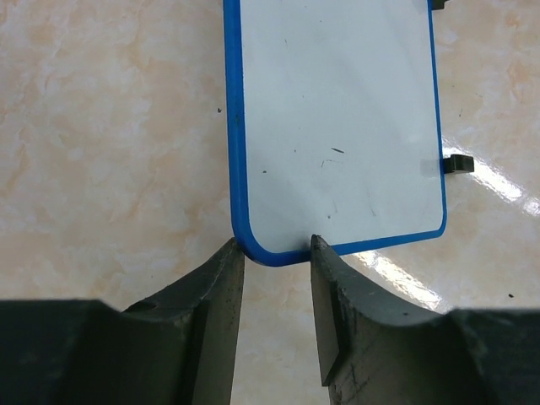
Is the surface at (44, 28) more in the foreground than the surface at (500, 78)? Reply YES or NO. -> NO
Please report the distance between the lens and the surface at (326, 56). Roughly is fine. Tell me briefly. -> That's 17 centimetres.
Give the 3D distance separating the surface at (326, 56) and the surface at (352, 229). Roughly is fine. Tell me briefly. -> roughly 9 centimetres
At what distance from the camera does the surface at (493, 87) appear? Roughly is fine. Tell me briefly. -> Approximately 29 centimetres.
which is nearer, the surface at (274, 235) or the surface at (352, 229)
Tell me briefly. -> The surface at (274, 235) is nearer the lens.
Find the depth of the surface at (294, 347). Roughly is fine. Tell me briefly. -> 29 centimetres, roughly.
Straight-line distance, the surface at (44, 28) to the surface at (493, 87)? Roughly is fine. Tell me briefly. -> About 44 centimetres.
